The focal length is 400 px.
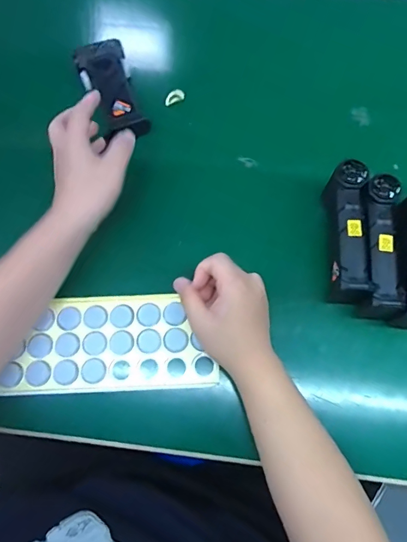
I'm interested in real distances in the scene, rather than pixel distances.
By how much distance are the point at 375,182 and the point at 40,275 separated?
0.379 metres

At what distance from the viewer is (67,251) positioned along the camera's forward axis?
1.418ft

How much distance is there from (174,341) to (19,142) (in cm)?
44.2

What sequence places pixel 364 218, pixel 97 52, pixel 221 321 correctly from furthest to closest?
pixel 97 52
pixel 364 218
pixel 221 321

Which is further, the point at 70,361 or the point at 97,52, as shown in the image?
the point at 97,52

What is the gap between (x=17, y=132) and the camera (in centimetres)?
64.1

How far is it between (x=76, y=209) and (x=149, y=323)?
6.00 inches

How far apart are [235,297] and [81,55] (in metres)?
0.416

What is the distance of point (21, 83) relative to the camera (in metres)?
0.596

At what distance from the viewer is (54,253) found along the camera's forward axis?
0.419 m

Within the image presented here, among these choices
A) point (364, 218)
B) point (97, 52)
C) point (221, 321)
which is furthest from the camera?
point (97, 52)

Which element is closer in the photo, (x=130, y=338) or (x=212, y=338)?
(x=212, y=338)

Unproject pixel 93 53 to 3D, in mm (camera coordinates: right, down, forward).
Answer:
(-156, -307, 560)

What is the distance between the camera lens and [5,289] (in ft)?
1.307

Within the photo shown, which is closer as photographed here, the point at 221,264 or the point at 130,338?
the point at 221,264

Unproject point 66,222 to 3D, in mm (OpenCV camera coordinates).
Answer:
(-144, -51, 416)

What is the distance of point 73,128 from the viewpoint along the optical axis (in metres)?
0.428

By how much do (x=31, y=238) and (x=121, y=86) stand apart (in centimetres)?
27.4

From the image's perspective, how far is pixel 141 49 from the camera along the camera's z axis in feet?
3.413

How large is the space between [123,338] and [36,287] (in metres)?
0.112

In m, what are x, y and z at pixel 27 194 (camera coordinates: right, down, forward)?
(-0.318, -0.138, 0.715)

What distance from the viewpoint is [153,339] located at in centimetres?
46.2

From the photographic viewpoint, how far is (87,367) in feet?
1.483
